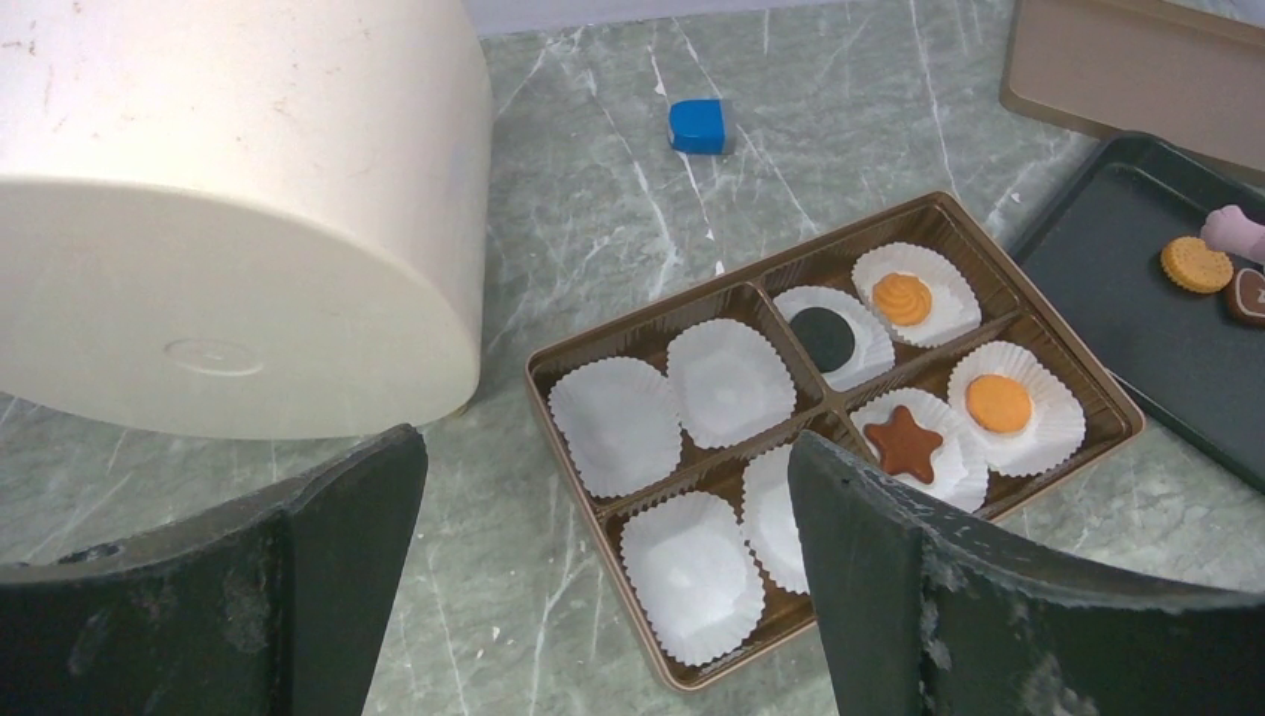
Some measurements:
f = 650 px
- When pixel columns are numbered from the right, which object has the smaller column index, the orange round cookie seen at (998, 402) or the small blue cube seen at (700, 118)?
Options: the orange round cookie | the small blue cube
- the orange round cookie
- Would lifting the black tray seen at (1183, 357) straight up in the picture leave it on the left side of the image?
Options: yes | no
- no
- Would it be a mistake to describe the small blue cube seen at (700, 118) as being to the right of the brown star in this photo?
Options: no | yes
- yes
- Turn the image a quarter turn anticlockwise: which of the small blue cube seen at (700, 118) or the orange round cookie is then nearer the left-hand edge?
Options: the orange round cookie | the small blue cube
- the small blue cube
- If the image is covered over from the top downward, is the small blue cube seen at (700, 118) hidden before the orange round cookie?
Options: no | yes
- yes
